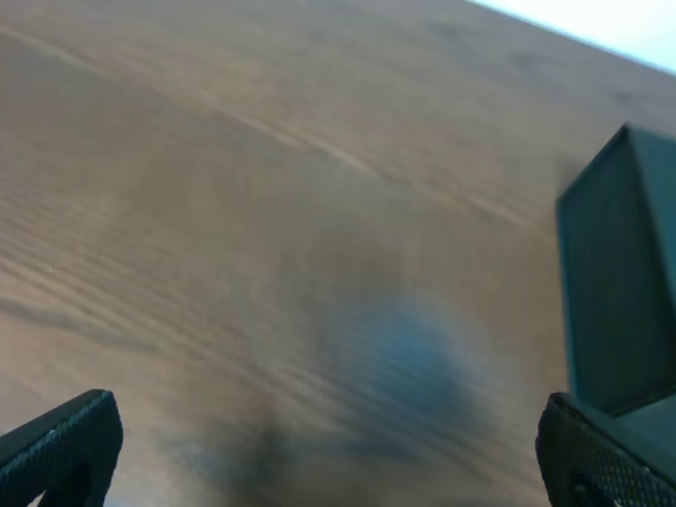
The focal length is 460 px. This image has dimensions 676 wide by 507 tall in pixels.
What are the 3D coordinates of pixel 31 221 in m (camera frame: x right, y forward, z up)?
(-0.179, 0.261, 0.019)

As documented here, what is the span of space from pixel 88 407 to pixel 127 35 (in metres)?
0.385

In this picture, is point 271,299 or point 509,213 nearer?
point 271,299

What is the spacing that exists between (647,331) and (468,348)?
0.090m

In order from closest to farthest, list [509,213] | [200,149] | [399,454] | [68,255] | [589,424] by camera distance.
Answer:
1. [589,424]
2. [399,454]
3. [68,255]
4. [200,149]
5. [509,213]

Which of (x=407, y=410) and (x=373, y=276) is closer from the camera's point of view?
(x=407, y=410)

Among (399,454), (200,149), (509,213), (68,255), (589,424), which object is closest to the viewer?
(589,424)

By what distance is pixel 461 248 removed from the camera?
1.038 feet

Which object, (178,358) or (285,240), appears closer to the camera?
(178,358)

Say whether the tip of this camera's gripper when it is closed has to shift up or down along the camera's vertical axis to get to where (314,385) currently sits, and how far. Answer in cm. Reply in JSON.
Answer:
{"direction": "down", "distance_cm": 3.6}

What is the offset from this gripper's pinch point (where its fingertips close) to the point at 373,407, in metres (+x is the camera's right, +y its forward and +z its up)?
(0.022, 0.145, -0.047)

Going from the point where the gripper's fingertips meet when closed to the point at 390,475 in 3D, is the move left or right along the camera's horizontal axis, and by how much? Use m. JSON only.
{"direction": "right", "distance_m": 0.029}

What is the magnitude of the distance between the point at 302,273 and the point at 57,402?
0.142 meters

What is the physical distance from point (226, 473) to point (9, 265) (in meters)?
0.163

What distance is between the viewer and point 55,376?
217mm

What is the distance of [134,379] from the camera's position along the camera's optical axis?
224 millimetres

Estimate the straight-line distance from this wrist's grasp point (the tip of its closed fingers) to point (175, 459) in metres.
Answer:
0.147

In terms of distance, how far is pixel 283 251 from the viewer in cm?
28.5

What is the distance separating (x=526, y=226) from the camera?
342 millimetres

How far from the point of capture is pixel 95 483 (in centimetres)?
8.6

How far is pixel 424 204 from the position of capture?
0.334m

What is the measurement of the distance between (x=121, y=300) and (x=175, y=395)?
0.203 feet

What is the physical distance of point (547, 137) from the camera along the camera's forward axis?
0.413 m

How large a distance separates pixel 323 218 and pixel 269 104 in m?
0.119

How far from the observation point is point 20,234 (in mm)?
255

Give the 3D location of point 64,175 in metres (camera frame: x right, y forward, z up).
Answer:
(-0.174, 0.284, 0.050)

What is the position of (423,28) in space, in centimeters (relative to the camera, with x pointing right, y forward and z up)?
(8.9, 48.2, 23.6)
